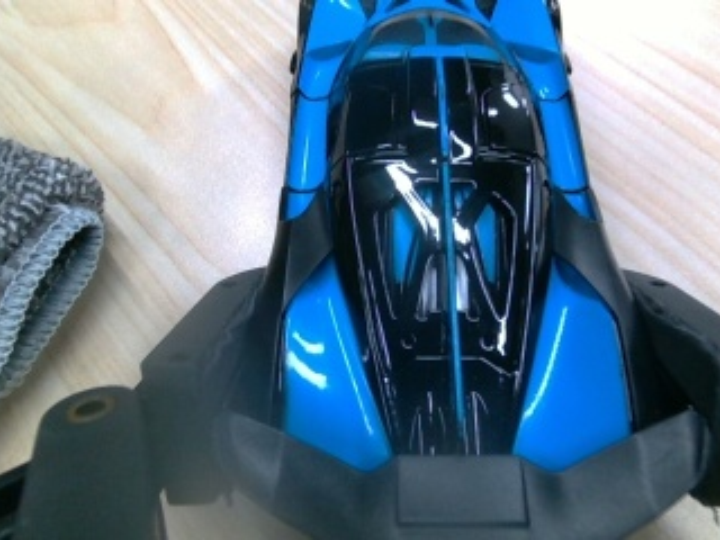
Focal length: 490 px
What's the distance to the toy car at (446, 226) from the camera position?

Somewhere near 7.5 cm.

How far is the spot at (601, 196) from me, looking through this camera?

About 12.1 cm from the camera.

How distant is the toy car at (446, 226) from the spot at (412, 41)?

The distance is about 3.8 cm.

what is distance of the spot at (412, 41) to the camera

Its depth is about 8.9 cm.

